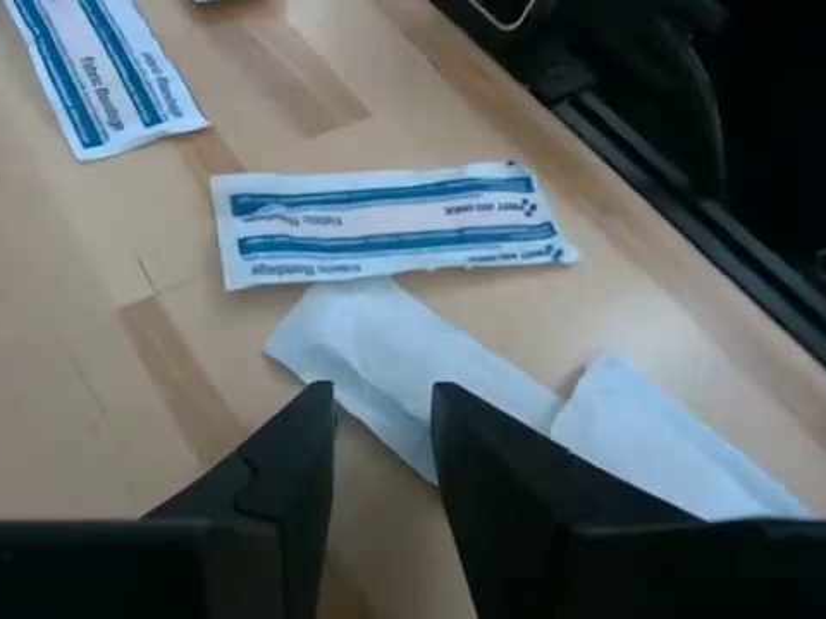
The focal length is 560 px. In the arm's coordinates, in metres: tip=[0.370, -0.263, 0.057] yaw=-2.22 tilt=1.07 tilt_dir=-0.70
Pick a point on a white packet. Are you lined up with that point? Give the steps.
White packet: at (358, 337)
Going straight down, the gripper lands at: (382, 423)
Gap right in the image ≈ -0.005 m
Gap up in the image ≈ 0.018 m
Image right, in the arm's axes = (cos(yaw), sin(yaw)) = (cos(-2.22), sin(-2.22)) = (-0.605, -0.797)
Image up, in the arm's axes = (-sin(yaw), cos(yaw)) = (0.797, -0.605)
Move = gap right × image right + gap up × image up = -0.005 × (-0.605, -0.797) + 0.018 × (0.797, -0.605) = (0.017, -0.007) m
Target = tip + move = (0.370, -0.263) + (0.017, -0.007) = (0.387, -0.270) m
Length of the move = √(0.017² + (-0.007)²) = 0.018 m
Lined up (within 0.02 m)? 0.018 < 0.02, so yes
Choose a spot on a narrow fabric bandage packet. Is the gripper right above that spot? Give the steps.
Narrow fabric bandage packet: at (362, 224)
Going straight down, the gripper lands at: (382, 423)
Gap right in the image ≈ -0.004 m
Gap up in the image ≈ 0.048 m
Image right, in the arm's axes = (cos(yaw), sin(yaw)) = (cos(-2.22), sin(-2.22)) = (-0.605, -0.797)
Image up, in the arm's axes = (-sin(yaw), cos(yaw)) = (0.797, -0.605)
Move = gap right × image right + gap up × image up = -0.004 × (-0.605, -0.797) + 0.048 × (0.797, -0.605) = (0.041, -0.026) m
Target = tip + move = (0.370, -0.263) + (0.041, -0.026) = (0.411, -0.289) m
Length of the move = √(0.041² + (-0.026)²) = 0.049 m
Lined up (within 0.02 m)? 0.049 ≥ 0.02, so no
